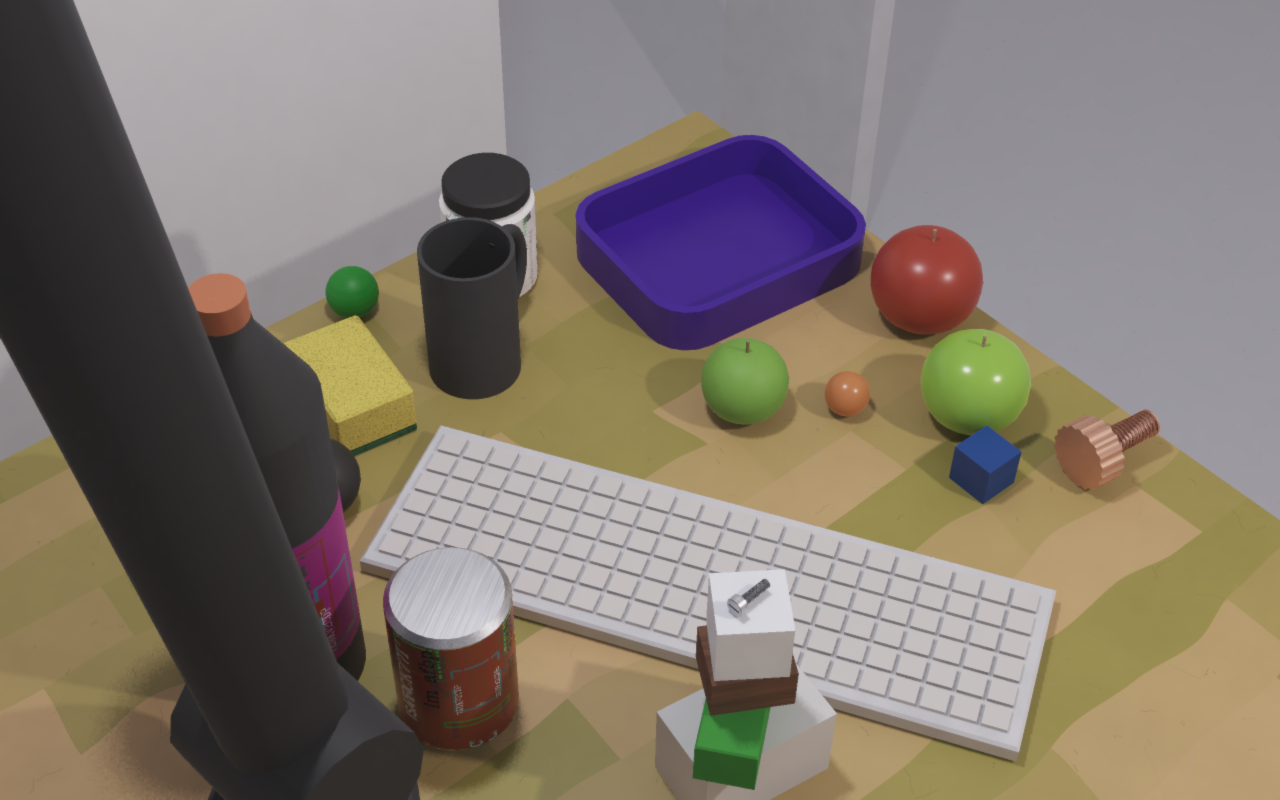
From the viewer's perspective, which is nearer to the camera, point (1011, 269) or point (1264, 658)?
point (1264, 658)

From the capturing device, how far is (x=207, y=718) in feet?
2.848

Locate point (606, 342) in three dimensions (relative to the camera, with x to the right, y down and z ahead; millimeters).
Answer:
(-25, -43, 1308)

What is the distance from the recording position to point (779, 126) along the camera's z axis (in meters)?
2.721

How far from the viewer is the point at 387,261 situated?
5.977 ft

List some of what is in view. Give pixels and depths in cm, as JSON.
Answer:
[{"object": "sponge", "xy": [358, 385], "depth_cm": 121.5}, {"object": "can", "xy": [452, 647], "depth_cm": 98.0}]

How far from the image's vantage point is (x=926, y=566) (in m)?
1.143

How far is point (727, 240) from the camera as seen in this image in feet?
4.549

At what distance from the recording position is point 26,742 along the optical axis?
41.64 inches

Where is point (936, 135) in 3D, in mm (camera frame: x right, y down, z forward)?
(501, -447, 2960)

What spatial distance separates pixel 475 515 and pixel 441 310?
148mm

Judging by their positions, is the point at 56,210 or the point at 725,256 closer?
the point at 56,210

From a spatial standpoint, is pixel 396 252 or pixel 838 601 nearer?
pixel 838 601

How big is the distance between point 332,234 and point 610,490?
67.2 centimetres

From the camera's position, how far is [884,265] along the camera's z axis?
1283mm

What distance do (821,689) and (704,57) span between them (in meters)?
2.185

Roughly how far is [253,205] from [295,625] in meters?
0.903

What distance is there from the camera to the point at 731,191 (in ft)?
4.690
